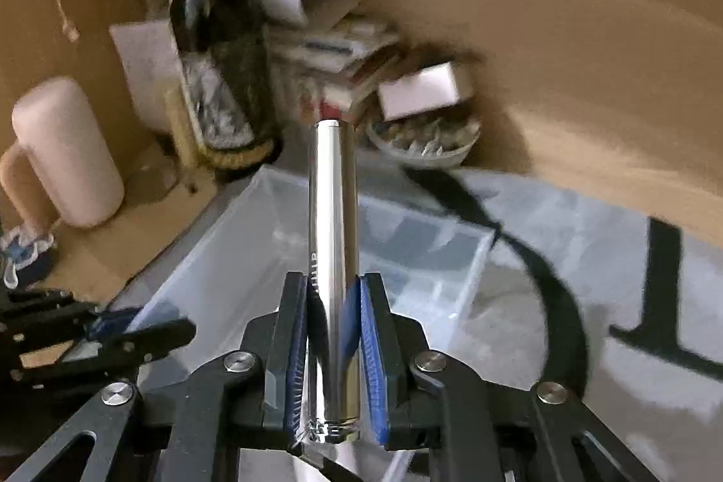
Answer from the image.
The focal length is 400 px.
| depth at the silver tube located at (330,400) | 10 cm |
